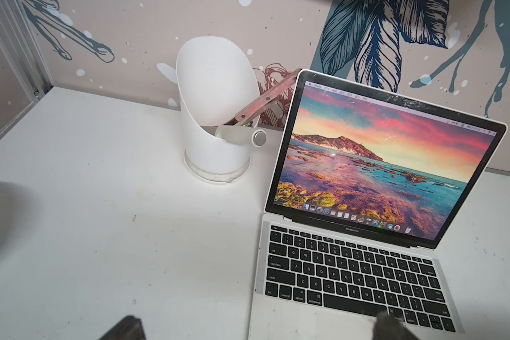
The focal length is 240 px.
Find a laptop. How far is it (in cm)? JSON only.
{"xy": [383, 161], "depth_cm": 35.5}
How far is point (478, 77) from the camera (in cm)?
49.8
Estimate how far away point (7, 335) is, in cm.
24.9
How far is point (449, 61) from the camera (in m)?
0.48
